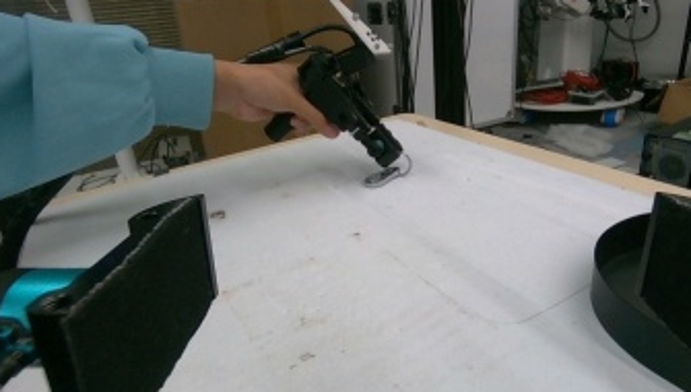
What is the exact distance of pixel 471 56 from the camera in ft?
7.972

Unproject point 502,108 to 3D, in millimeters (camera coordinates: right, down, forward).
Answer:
(953, -533, 2655)

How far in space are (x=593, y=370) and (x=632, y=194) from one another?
23.7cm

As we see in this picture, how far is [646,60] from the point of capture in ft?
10.137

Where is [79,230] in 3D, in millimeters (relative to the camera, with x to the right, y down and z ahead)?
(-270, 35, 476)

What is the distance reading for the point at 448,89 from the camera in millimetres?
1445

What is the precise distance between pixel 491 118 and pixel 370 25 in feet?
3.002

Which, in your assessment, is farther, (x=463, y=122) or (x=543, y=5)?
(x=543, y=5)

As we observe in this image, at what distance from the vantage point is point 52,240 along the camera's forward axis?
45.9cm

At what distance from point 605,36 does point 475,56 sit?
1.519m

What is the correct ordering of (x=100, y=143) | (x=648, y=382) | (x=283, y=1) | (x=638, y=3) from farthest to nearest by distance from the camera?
1. (x=638, y=3)
2. (x=283, y=1)
3. (x=100, y=143)
4. (x=648, y=382)

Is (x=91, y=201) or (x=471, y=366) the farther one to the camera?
(x=91, y=201)

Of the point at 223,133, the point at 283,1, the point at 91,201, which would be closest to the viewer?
the point at 91,201

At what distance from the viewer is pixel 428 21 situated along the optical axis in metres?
1.579

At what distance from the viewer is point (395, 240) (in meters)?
0.375

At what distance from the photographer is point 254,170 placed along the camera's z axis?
0.582 metres

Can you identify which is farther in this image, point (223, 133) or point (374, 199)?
point (223, 133)

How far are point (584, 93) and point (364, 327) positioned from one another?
116.80 inches

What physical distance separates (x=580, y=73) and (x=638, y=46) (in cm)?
70.9

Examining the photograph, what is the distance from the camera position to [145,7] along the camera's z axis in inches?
121.16

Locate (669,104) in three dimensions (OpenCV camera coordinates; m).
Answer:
(1.751, -0.498, 2.285)

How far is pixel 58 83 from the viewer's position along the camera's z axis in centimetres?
36.5

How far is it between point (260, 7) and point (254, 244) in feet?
5.598
